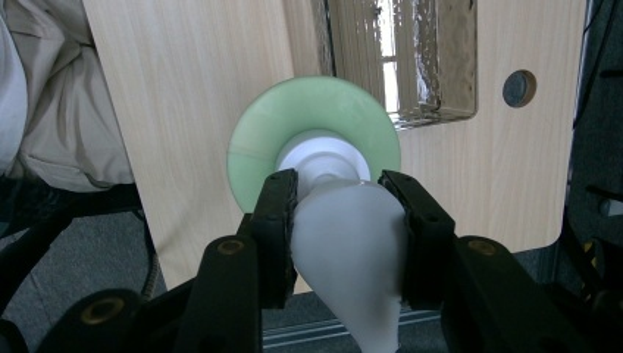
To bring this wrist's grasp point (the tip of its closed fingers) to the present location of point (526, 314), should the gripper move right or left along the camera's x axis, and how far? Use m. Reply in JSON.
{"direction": "right", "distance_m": 0.027}

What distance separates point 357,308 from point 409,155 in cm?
37.8

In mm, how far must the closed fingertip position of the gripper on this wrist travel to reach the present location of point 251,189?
68

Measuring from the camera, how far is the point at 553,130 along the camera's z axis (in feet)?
1.470

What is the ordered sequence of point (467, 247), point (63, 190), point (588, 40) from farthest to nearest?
1. point (588, 40)
2. point (63, 190)
3. point (467, 247)

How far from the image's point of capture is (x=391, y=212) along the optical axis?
8.2cm

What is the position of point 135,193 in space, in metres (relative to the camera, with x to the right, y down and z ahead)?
(-0.283, 0.028, 0.514)

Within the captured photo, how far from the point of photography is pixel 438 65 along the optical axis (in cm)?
40.1

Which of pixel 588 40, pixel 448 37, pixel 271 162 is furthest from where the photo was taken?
pixel 588 40

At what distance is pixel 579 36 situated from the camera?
0.417 meters

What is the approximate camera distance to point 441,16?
37.8 cm

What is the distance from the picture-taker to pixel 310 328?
119.7 centimetres

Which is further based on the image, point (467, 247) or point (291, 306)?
point (291, 306)

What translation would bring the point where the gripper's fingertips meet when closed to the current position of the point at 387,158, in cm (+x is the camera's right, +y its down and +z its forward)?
(3.2, -1.6, 5.8)

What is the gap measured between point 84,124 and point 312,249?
446 mm

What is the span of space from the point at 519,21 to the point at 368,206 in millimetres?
456

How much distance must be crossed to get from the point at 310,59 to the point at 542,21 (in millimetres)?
304

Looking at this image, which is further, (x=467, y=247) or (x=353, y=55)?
(x=353, y=55)

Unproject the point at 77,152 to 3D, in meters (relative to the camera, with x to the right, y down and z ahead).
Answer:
(-0.304, -0.031, 0.412)

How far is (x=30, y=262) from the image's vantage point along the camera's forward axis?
50.3 cm

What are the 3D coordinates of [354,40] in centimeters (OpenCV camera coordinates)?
(5.3, -16.4, 38.5)

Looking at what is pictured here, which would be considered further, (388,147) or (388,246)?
(388,147)

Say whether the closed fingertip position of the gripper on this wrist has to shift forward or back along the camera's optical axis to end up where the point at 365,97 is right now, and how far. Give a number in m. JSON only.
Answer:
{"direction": "forward", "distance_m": 0.046}

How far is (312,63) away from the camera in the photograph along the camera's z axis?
0.387 m

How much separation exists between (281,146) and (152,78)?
28.6 cm

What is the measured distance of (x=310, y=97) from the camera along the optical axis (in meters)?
0.153

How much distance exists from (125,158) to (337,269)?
438 millimetres
